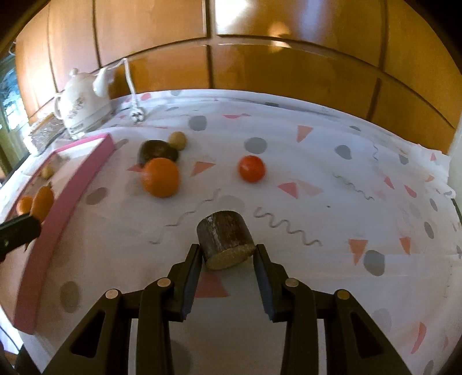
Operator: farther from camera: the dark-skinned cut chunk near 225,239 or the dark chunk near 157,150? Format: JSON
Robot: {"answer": "dark chunk"}
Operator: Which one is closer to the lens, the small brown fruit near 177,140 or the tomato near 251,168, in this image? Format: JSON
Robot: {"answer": "tomato"}
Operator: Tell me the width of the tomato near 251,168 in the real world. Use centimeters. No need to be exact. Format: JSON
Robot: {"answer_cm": 3}
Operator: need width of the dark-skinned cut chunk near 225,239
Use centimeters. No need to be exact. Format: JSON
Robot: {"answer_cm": 3}
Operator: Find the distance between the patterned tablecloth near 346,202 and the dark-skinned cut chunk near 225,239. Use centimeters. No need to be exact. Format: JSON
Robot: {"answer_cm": 15}
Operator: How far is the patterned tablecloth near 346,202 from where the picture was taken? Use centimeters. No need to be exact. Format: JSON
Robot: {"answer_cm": 17}
